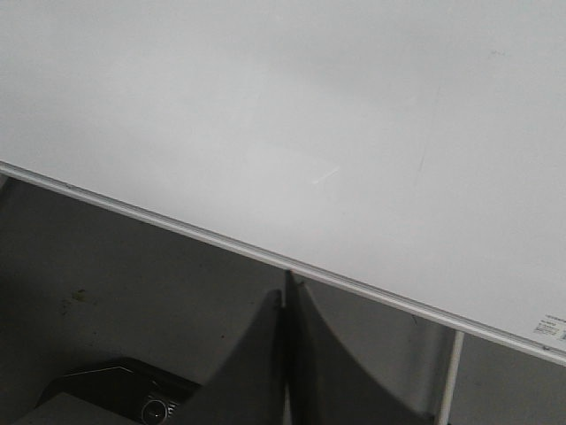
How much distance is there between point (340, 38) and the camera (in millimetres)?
322

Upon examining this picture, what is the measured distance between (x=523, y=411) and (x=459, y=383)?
150 millimetres

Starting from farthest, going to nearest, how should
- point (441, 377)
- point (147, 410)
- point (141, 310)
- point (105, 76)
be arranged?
point (141, 310), point (441, 377), point (147, 410), point (105, 76)

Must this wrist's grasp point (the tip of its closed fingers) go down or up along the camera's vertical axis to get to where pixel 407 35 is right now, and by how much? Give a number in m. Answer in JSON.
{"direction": "up", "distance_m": 0.149}

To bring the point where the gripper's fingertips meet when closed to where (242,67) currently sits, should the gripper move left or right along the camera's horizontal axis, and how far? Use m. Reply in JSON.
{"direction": "left", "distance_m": 0.034}

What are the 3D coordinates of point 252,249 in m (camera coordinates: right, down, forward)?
(-0.030, 0.050, 0.462)

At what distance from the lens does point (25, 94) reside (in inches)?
17.40

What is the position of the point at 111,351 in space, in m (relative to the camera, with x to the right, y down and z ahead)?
(-0.416, 0.366, 1.084)

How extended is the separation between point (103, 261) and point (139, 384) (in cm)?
36.7

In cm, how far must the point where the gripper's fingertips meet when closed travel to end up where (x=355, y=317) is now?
104.3

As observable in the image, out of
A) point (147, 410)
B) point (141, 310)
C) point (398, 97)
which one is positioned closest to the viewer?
point (398, 97)

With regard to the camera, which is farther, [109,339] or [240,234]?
[109,339]

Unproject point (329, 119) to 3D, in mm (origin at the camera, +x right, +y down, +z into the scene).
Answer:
(41, -68, 360)

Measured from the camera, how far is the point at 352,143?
1.200 ft

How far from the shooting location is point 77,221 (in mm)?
1210

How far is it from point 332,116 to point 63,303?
40.60 inches

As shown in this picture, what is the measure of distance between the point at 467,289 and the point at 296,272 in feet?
0.541

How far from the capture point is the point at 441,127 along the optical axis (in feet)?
1.102

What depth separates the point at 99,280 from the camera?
115.3 cm

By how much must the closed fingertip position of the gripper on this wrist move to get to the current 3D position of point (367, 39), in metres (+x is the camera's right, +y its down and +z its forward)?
(0.060, -0.150, 0.200)

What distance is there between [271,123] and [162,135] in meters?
0.113

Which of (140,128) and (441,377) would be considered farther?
(441,377)

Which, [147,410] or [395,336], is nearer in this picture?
[147,410]

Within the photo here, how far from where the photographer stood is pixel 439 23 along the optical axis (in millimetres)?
298

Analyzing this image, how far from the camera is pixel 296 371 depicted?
0.082 meters

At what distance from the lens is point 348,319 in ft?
3.635

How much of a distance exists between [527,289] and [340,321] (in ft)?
2.467
